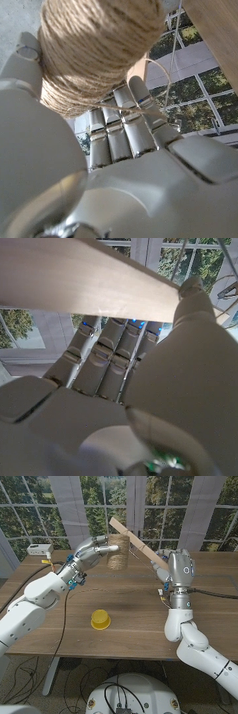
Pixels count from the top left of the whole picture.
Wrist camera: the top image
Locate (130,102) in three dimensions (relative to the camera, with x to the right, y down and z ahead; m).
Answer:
(0.009, -0.013, 0.126)

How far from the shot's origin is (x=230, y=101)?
1.951 feet

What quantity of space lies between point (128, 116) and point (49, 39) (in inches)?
2.95

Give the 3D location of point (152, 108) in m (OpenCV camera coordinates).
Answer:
(0.026, -0.008, 0.127)

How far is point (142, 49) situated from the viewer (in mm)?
91

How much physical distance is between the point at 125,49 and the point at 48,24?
0.046 meters

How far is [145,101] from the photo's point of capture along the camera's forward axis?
0.430 feet

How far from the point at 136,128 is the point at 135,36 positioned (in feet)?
0.187

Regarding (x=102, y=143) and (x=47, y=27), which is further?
(x=102, y=143)

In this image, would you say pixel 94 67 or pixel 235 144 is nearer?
pixel 94 67

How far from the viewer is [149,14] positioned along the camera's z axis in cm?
8.2

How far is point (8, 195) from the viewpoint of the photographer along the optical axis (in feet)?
0.122

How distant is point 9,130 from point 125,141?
86mm

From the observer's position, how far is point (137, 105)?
0.128 meters

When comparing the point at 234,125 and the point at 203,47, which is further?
the point at 203,47

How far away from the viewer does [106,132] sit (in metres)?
0.130

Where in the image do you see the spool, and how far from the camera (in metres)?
(98, 46), 0.081 metres

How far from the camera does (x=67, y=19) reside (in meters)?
0.076
